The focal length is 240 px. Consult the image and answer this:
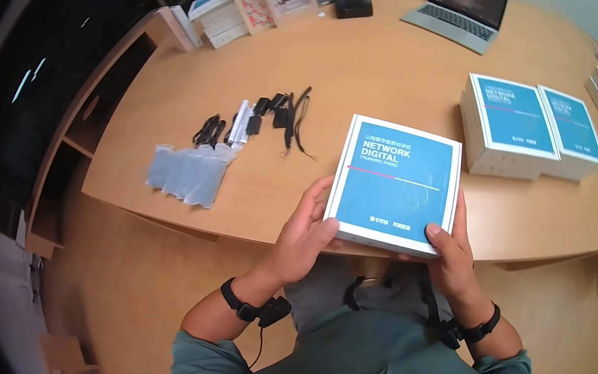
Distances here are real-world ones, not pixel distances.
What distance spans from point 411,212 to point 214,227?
0.406m

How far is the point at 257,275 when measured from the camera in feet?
1.037

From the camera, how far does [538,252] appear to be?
0.300 metres

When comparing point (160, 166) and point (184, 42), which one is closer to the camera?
point (160, 166)

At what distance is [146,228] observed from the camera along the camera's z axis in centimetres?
152.6

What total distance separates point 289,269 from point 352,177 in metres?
0.149

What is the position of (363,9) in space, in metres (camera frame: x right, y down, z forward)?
(0.201, -0.610, 0.621)

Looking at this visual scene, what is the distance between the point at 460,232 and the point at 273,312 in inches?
12.19

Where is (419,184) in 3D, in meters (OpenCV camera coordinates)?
(0.162, -0.004, 0.292)

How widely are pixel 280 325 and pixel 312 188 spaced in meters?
0.493

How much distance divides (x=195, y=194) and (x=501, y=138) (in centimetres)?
59.8

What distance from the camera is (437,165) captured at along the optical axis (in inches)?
11.59

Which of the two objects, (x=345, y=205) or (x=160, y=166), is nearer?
(x=345, y=205)

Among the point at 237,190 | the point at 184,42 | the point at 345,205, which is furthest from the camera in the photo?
the point at 184,42

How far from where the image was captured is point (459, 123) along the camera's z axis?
0.413 m

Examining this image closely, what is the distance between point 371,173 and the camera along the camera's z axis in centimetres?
31.0

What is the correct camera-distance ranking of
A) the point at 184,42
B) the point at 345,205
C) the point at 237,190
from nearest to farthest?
the point at 345,205, the point at 237,190, the point at 184,42

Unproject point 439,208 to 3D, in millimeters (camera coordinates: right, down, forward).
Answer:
(190, 30, 280)

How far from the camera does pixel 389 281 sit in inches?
35.94

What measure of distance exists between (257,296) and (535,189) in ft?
1.817

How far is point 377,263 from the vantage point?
3.417 feet

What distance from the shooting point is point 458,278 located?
0.238 m
